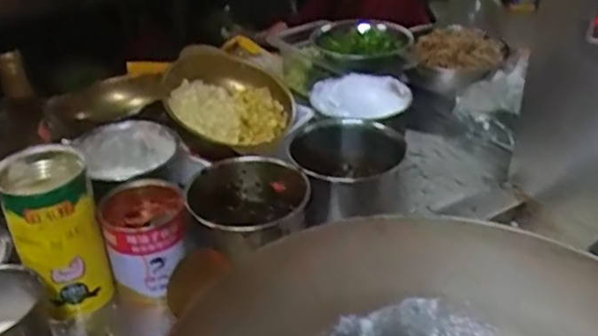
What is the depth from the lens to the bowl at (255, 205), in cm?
78.0
